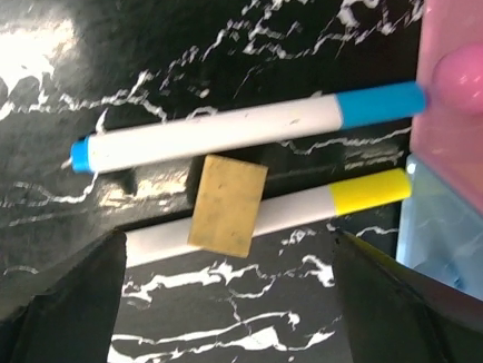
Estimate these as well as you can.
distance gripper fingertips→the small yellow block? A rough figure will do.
2 cm
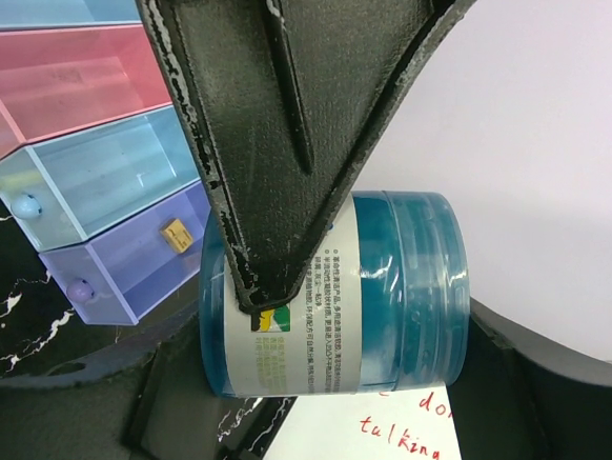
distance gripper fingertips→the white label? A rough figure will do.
5 cm
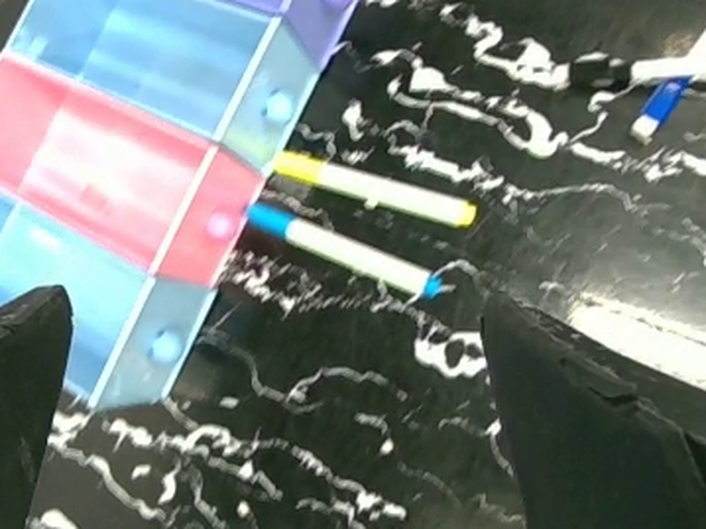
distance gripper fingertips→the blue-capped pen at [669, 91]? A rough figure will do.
33 cm
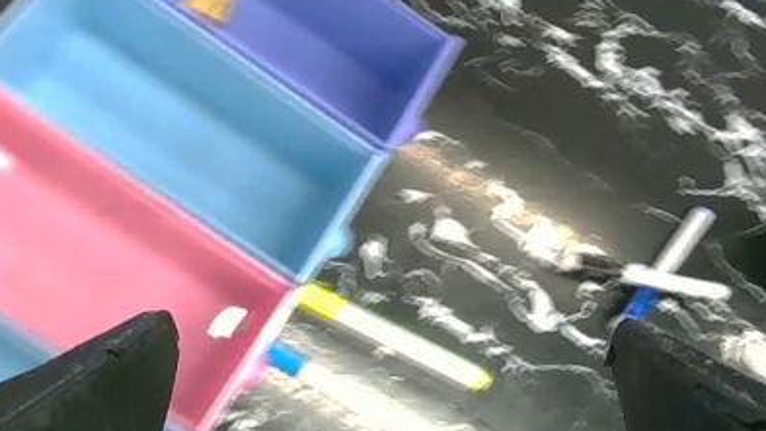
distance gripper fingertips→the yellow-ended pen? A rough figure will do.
29 cm
